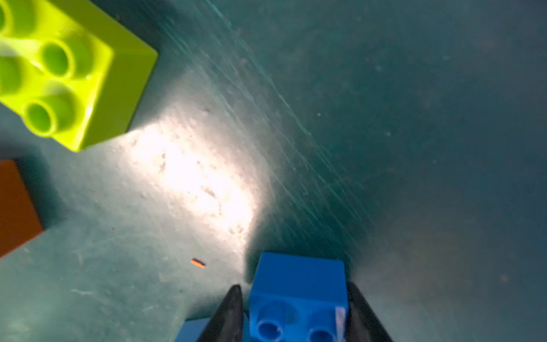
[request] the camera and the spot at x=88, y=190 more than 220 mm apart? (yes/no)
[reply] No
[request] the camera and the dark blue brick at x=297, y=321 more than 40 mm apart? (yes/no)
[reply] Yes
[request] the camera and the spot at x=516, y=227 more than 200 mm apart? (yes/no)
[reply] No
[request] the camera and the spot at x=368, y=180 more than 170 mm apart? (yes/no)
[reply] No
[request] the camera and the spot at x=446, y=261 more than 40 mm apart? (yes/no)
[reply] Yes
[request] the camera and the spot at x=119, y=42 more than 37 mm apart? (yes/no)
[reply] Yes
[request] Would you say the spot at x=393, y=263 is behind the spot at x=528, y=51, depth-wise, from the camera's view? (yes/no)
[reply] Yes
